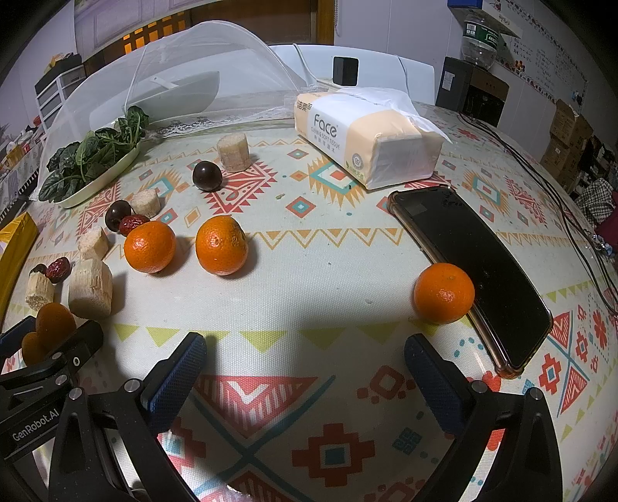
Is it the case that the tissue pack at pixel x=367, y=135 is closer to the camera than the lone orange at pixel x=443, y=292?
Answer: no
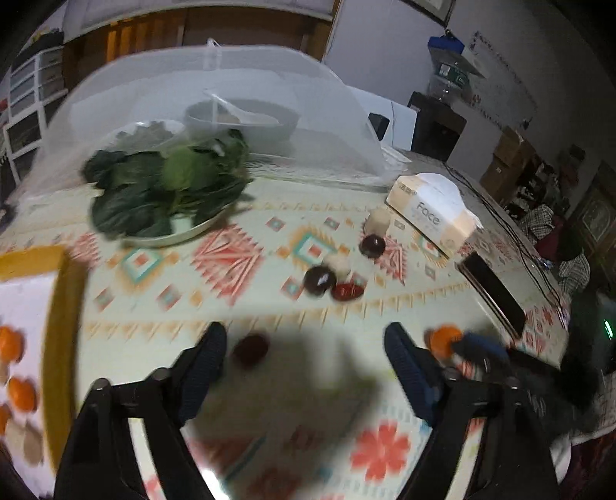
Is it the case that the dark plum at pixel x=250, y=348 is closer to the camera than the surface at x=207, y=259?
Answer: yes
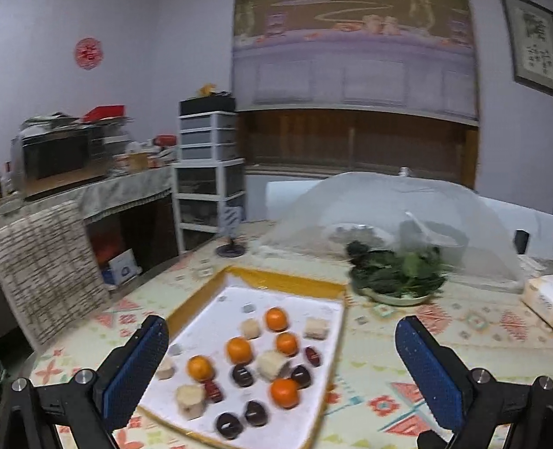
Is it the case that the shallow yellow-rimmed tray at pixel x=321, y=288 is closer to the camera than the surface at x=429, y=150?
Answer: yes
